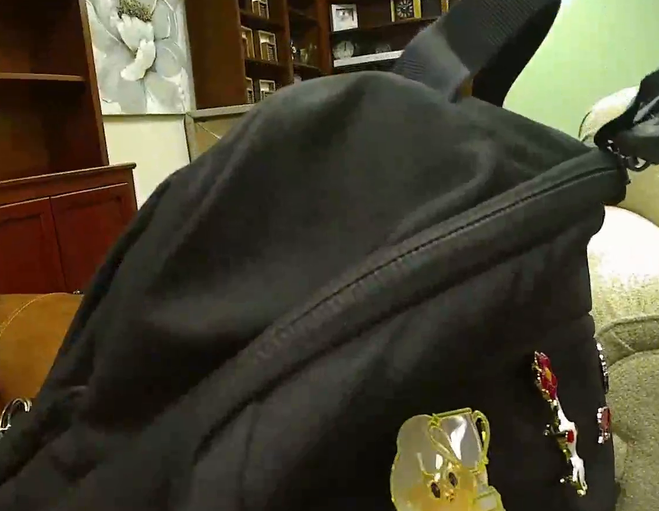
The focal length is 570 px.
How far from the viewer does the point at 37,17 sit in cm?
202.9

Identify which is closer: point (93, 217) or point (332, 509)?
point (332, 509)

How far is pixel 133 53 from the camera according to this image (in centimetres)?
268.8

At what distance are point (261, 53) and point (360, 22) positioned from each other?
1.448m

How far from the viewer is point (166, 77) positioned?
2964mm

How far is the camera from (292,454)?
0.345 ft

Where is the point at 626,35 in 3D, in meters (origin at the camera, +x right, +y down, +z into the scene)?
(2.104, -1.563, 4.289)

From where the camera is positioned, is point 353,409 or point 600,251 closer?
point 353,409

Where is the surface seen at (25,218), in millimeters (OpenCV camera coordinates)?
(-874, -140, 1562)

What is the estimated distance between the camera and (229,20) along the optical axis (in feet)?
10.387

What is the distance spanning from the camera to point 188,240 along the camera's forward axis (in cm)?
13.9

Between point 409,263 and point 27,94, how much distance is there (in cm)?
229.7

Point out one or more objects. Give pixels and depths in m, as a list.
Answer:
- zipper [394,274]: 0.125 m
- carry handle [484,33]: 0.207 m

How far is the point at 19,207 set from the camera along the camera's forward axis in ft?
5.055

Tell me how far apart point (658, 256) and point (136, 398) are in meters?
0.805

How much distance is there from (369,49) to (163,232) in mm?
4922

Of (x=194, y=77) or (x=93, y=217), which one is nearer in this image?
(x=93, y=217)

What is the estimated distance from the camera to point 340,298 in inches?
4.81
